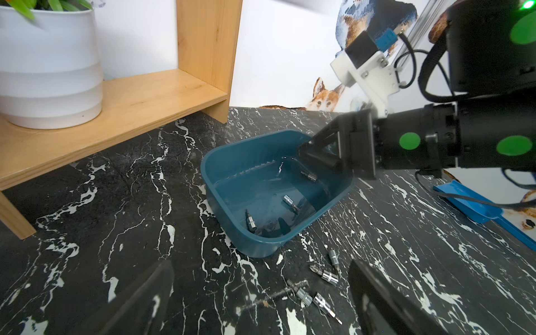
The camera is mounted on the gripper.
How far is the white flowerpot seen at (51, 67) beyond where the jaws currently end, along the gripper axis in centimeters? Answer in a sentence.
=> The approach-axis offset between the TCP and the white flowerpot seen at (51, 67) is 13.8 cm.
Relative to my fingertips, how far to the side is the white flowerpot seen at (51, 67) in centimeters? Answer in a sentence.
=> The left-right offset of the white flowerpot seen at (51, 67) with respect to the end effector is 20.4 cm left.
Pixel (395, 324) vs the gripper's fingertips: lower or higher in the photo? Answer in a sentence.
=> In the photo, pixel (395, 324) appears lower than the gripper's fingertips.
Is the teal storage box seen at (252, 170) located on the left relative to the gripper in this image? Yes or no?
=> yes
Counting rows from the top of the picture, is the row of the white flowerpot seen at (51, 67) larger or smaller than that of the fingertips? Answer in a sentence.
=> The row number is smaller for the white flowerpot seen at (51, 67).
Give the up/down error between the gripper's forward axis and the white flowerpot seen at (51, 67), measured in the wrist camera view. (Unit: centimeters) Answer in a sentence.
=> In the tool frame, the up-or-down offset from the tool line to the white flowerpot seen at (51, 67) is 8.4 cm up.
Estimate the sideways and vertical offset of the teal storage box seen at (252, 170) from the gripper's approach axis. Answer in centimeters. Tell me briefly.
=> Shift 1.9 cm left and 8.5 cm down.
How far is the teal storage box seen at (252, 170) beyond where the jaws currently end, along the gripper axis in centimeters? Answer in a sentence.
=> Depth-wise, along the approach, the teal storage box seen at (252, 170) lies in front of the fingers by 25.3 cm.
